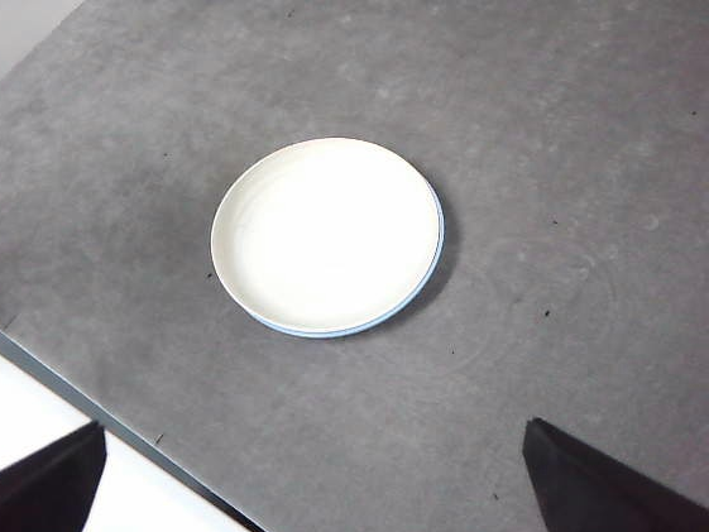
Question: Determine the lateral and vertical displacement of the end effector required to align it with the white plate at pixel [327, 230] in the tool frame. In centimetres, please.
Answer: Right: 1.2 centimetres, down: 5.6 centimetres.

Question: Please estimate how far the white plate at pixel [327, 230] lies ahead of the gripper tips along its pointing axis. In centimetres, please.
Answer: About 40.6 centimetres.

